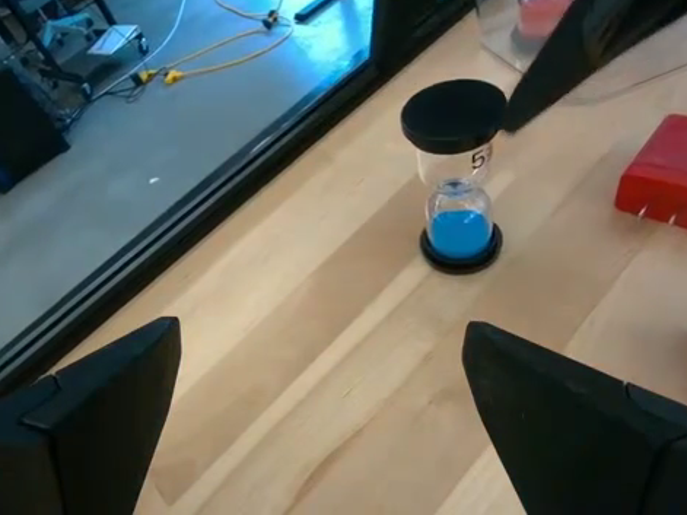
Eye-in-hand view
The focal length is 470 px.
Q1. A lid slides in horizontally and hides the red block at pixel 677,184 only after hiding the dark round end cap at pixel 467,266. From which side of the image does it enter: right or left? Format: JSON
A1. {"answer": "left"}

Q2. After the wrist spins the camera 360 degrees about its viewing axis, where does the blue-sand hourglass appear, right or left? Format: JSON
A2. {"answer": "right"}

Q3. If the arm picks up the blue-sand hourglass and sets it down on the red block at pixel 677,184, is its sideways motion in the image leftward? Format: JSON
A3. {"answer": "no"}

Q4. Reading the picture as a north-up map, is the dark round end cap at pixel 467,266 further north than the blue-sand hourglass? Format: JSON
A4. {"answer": "no"}

